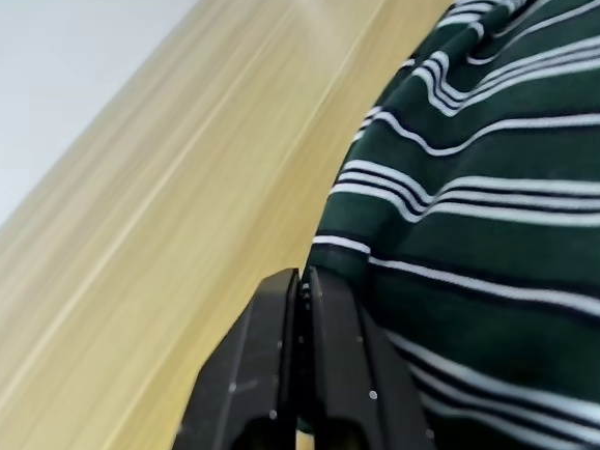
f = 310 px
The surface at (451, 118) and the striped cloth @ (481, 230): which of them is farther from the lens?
surface at (451, 118)
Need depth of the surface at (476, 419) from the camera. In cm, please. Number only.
7.0
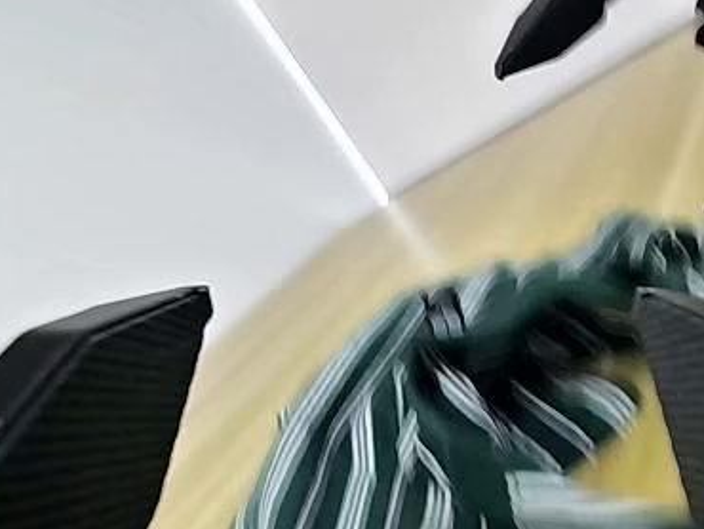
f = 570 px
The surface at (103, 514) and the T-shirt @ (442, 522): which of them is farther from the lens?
T-shirt @ (442, 522)
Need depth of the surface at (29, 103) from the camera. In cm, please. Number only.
76.7
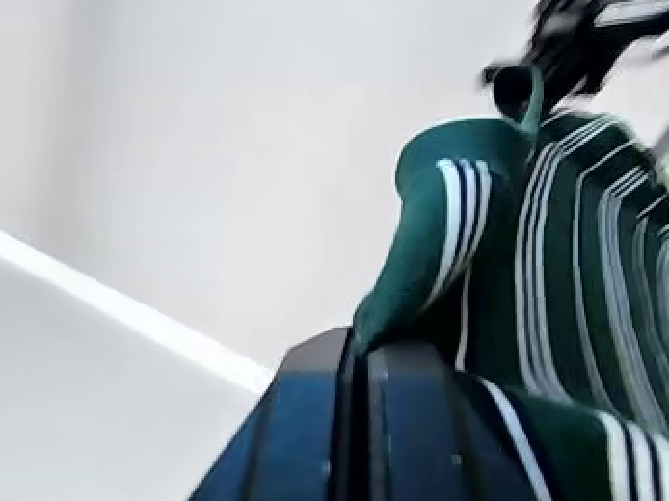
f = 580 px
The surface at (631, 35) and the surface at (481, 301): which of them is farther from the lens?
surface at (631, 35)
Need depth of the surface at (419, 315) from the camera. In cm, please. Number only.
9.1
